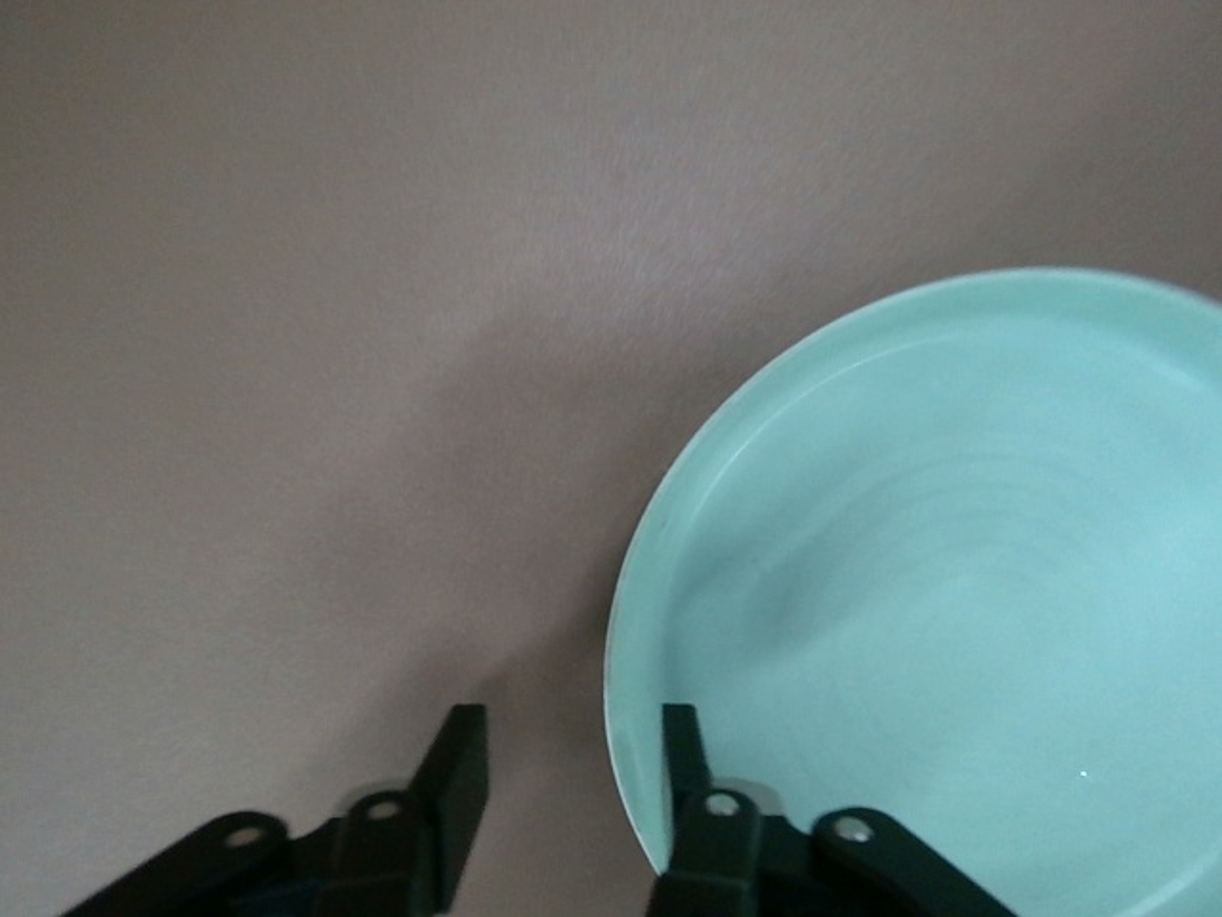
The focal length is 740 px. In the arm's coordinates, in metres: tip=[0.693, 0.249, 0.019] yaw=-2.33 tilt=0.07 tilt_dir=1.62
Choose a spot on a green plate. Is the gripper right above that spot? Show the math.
Green plate: at (923, 574)
Where the gripper would land: (581, 695)
Error right in the picture ≈ 0.083 m
Error up in the picture ≈ 0.033 m
Picture right, in the arm's axes = (cos(yaw), sin(yaw)) = (cos(-2.33), sin(-2.33)) = (-0.688, -0.725)
Picture up, in the arm's axes = (-sin(yaw), cos(yaw)) = (0.725, -0.688)
Move = error right × picture right + error up × picture up = 0.083 × (-0.688, -0.725) + 0.033 × (0.725, -0.688) = (-0.033, -0.083) m
Goal = tip + move = (0.693, 0.249) + (-0.033, -0.083) = (0.660, 0.166) m
Distance to move = √((-0.033)² + (-0.083)²) = 0.089 m
Lined up (within 0.02 m)? 0.089 ≥ 0.02, so no
